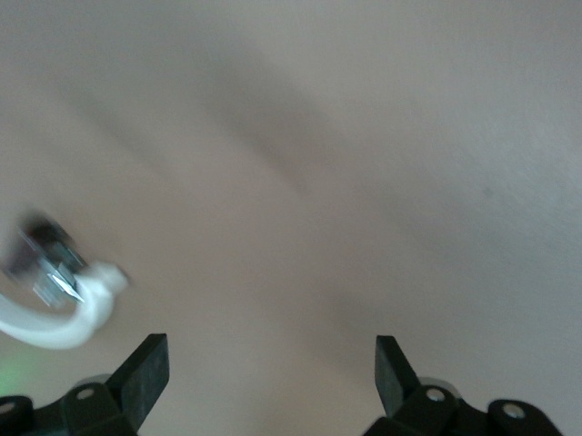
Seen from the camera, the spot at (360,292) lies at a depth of 28.6 cm.
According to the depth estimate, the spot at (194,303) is 32.4 cm from the camera.
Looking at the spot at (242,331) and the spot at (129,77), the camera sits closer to the spot at (129,77).
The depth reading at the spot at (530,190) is 22.8 cm.
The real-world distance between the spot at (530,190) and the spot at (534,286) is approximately 7.8 cm.
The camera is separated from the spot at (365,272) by 27.7 cm.
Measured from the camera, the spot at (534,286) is 25.7 cm away.
